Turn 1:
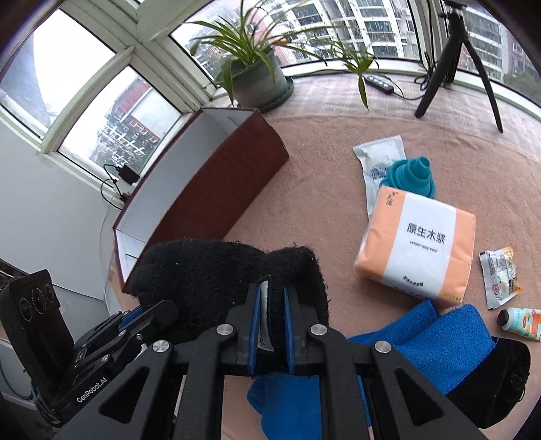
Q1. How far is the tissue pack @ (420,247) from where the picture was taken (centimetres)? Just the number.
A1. 14.3

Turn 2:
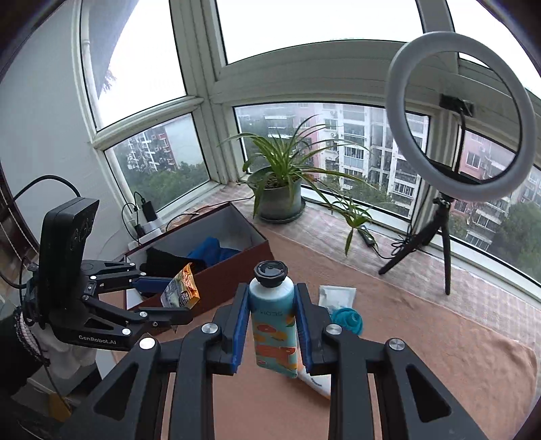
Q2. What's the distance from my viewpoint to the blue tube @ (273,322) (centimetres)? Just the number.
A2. 11.4

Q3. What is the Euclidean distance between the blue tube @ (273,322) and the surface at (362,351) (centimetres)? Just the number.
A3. 6.1

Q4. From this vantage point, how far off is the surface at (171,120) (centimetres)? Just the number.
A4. 60.2

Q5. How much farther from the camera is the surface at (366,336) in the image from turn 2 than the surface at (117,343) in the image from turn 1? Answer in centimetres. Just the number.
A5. 20.9

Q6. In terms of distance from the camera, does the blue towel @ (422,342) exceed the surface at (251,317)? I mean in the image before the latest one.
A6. yes

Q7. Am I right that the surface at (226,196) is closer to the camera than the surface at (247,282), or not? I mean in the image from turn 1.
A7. no

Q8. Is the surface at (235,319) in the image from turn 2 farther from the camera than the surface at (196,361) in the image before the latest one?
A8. yes

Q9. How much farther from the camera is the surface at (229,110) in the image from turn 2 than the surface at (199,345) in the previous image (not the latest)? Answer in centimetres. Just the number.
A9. 58.3

